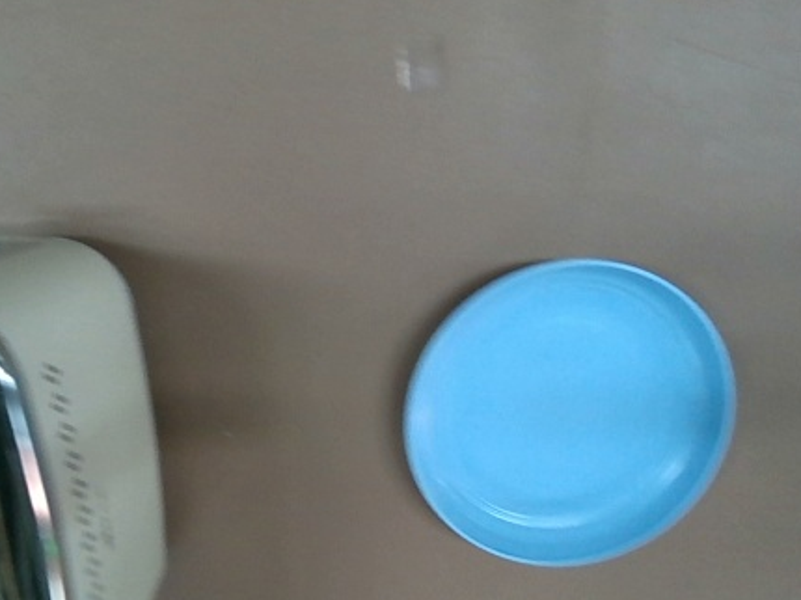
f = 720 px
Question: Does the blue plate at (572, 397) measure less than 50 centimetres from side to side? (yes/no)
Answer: Yes

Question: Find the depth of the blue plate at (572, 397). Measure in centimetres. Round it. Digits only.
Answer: 45

